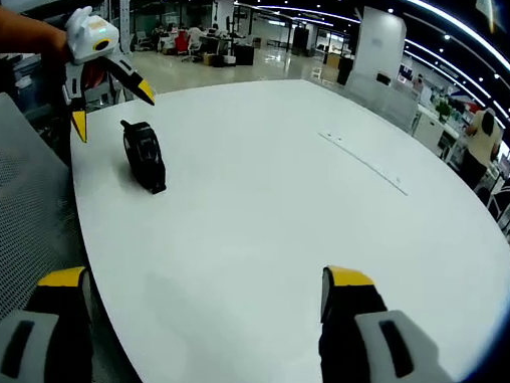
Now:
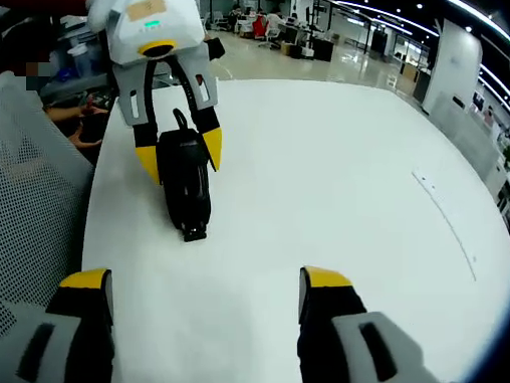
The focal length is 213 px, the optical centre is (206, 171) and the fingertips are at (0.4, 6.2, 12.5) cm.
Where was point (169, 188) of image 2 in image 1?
[132, 159]
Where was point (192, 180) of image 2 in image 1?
[151, 148]
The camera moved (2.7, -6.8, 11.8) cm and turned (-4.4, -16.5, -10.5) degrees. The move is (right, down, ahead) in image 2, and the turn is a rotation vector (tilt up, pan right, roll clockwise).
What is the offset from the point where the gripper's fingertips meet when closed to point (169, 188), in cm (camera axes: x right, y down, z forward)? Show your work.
Match in image 1: (132, 159)
Lens distortion: small
Corrected for the turn = (132, 159) rotated by (4.4, 16.5, 10.5) degrees = (200, 136)
Parallax in y = 136 − 188 = -52 px
Pixels from centre = 136 − 171 = -35 px
Depth = (focal length × move down − pixels from centre × move ahead) ÷ parallax = (213 × (-6.8) − (-35) × 11.8) ÷ (-52) = (-1448.4 − (-413)) ÷ (-52) = -1035.4 ÷ (-52) = 19.9 cm
Right of the camera = (x − centre x) × depth ÷ focal length = (169 − 206) × 19.9 ÷ 213 = -3.5 cm
Down from the camera = (y − centre y) × depth ÷ focal length = (188 − 171) × 19.9 ÷ 213 = 1.6 cm
Offset = (right, down, depth) − fingertips = (-3.5, 1.6, 19.9) − (0.4, 6.2, 12.5) = (-3.9, -4.6, 7.4) cm
Would the fingertips close on that exact spot? no
